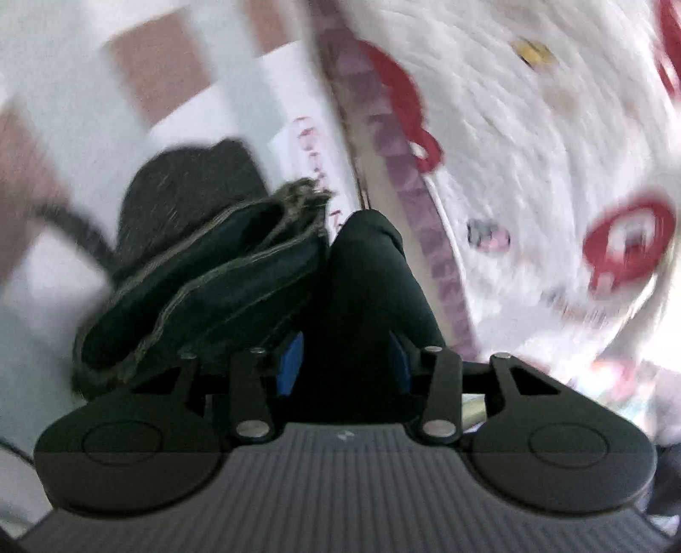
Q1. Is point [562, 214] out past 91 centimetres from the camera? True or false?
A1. false

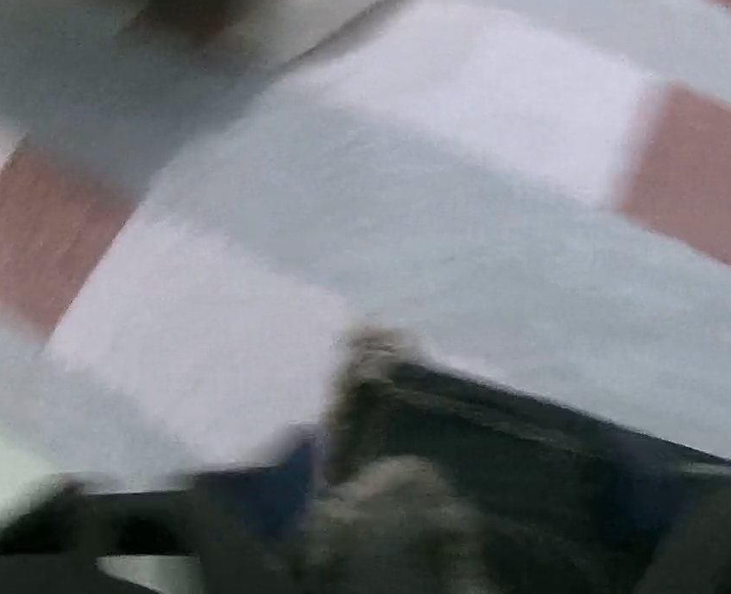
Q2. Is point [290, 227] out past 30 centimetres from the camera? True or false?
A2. false

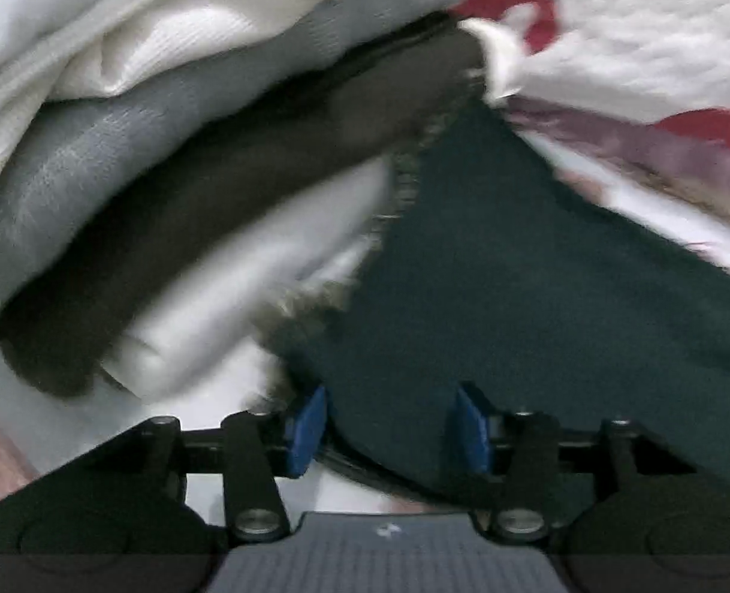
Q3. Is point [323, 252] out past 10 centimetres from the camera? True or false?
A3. true

